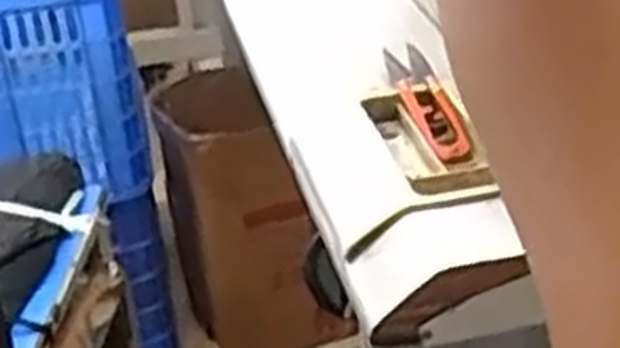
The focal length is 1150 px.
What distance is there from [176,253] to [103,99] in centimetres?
35.5

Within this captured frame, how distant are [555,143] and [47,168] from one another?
3.095 ft

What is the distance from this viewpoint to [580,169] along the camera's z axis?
27.9 cm

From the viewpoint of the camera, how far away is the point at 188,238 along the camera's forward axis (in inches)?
63.70

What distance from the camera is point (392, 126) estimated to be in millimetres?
654

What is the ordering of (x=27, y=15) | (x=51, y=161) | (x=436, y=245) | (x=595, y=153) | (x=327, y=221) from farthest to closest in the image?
(x=27, y=15), (x=51, y=161), (x=327, y=221), (x=436, y=245), (x=595, y=153)

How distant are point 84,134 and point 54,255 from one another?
32.0cm

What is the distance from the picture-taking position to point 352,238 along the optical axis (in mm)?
561

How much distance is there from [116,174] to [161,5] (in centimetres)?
94.7

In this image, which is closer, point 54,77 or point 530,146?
point 530,146

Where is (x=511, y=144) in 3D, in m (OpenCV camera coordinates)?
(0.054, -0.008, 0.305)

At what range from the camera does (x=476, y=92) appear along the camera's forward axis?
1.047 ft

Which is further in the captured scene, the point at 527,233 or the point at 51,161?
the point at 51,161

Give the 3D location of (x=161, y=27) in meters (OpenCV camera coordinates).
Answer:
(-0.286, -0.284, 2.261)

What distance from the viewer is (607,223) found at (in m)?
0.27

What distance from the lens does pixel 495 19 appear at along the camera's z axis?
31.3 cm

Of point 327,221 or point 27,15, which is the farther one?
point 27,15

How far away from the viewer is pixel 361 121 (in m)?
0.64

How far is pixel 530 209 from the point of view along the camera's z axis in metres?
0.30

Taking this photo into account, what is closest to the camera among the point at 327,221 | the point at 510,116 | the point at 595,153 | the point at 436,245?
the point at 595,153

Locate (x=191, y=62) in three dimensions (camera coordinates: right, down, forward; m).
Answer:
(-0.226, -0.214, 2.241)

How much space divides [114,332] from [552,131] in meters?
0.94

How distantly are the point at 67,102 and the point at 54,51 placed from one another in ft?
0.21
